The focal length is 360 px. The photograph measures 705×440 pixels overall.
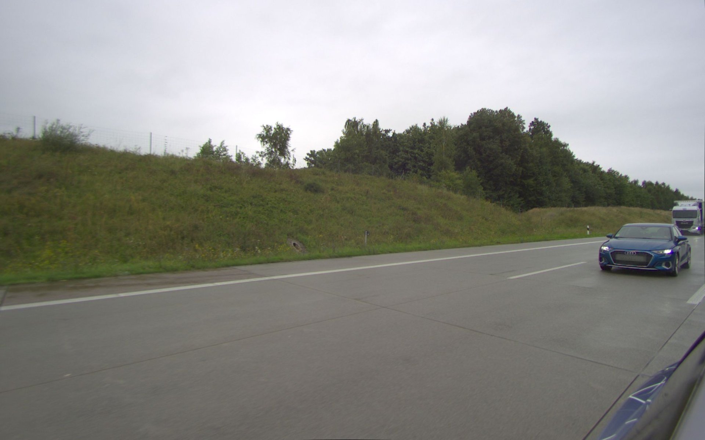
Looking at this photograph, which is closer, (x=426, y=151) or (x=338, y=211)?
(x=338, y=211)

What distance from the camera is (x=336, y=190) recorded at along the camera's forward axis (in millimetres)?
26718

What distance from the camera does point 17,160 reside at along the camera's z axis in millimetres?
15791

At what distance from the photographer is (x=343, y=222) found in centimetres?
2211

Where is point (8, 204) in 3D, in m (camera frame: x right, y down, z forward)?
(-12.10, -0.38, 13.00)

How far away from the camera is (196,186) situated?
1964cm

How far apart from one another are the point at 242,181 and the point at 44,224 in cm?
1098

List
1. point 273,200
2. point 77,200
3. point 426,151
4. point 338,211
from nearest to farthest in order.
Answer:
point 77,200
point 273,200
point 338,211
point 426,151

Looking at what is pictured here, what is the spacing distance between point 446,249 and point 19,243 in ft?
53.8

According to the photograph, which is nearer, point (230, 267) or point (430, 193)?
point (230, 267)

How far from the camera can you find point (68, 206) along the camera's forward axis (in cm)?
1434

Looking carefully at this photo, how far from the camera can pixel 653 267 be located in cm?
994

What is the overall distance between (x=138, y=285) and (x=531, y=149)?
70.8 meters

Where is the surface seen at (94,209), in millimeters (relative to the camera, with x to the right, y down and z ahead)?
(-10261, -246, 14795)

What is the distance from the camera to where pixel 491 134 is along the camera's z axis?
65.6 meters

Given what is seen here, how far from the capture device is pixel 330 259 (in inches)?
521

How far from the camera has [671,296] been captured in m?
7.10

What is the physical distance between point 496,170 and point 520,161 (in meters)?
12.7

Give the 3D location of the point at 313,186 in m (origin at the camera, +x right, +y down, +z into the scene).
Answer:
(-2.41, -1.99, 25.62)

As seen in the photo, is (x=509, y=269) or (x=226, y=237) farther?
(x=226, y=237)

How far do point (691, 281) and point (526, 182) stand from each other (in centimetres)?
6290

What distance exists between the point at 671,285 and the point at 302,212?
53.0ft

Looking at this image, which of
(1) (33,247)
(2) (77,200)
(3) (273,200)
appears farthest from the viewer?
(3) (273,200)
